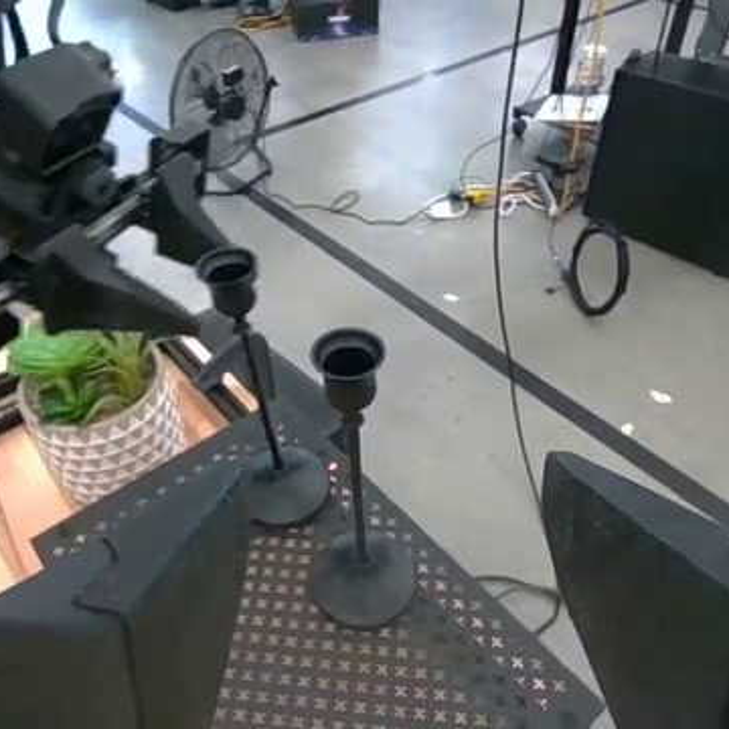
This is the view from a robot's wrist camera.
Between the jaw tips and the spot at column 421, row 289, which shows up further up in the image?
the spot at column 421, row 289
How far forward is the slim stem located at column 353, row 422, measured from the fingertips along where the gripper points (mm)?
187 mm
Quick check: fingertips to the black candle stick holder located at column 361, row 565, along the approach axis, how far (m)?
0.255 m
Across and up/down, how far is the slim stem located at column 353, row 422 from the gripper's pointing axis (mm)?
5 mm left, 78 mm down
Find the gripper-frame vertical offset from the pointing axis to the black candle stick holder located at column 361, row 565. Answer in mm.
211 mm down
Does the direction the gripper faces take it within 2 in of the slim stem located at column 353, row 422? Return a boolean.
false
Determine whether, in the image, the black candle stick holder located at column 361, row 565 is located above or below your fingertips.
below
